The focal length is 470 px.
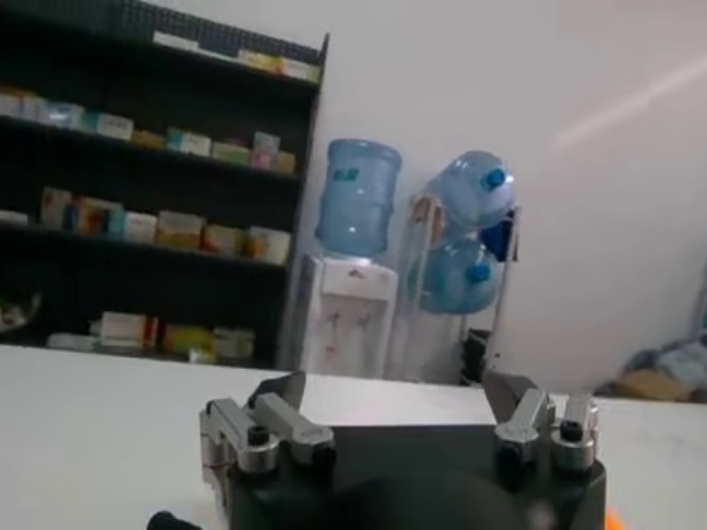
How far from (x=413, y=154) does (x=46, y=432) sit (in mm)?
1776

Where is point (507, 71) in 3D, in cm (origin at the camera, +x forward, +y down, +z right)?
(202.5, -84.1, 67.1)

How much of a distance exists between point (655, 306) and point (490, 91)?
1.40 m

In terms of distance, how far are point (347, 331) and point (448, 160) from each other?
2.929 ft

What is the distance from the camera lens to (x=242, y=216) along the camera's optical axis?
6.126 feet

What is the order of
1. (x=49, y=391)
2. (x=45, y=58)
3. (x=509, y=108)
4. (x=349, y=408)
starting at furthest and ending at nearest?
(x=509, y=108), (x=45, y=58), (x=349, y=408), (x=49, y=391)

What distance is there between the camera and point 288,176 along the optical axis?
1655 millimetres

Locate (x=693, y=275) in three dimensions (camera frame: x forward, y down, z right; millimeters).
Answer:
(2359, 56, 1772)

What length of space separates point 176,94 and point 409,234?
101.7cm

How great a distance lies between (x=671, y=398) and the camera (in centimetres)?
201.5

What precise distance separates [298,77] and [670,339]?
2.25m

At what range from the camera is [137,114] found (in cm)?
175.1

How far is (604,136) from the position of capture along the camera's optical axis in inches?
84.85

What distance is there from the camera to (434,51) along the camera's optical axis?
1.95m

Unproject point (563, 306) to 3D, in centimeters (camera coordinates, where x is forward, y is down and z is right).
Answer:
(223.6, 19.9, 101.9)

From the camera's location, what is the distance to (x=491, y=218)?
1670mm

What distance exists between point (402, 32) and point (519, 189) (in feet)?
2.75

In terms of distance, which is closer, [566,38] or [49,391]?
[49,391]

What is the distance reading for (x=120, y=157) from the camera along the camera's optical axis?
175.2 cm

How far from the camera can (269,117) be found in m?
1.84

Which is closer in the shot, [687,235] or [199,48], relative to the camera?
[199,48]

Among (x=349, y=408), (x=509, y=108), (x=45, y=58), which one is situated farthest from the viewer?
(x=509, y=108)

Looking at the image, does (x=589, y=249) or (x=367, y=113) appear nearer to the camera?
(x=367, y=113)
